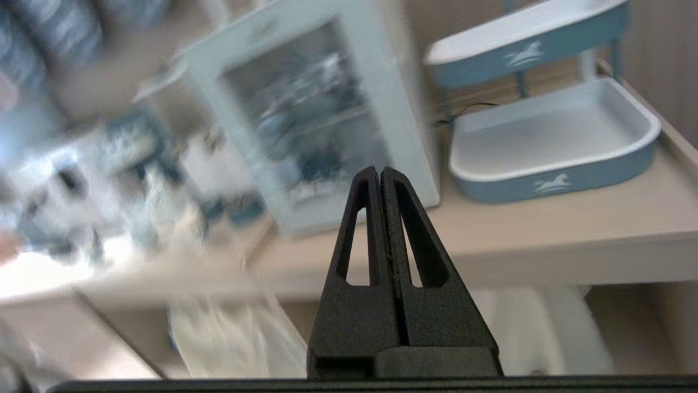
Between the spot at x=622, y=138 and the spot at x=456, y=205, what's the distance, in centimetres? Approx. 32.5cm.
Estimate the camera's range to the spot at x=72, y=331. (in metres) Approx. 1.386m.
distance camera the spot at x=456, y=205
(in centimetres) Approx. 69.9cm.
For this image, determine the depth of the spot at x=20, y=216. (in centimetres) Approx. 135.2cm.
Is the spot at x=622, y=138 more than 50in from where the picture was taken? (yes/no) No.
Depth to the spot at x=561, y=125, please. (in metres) Approx. 0.773m.
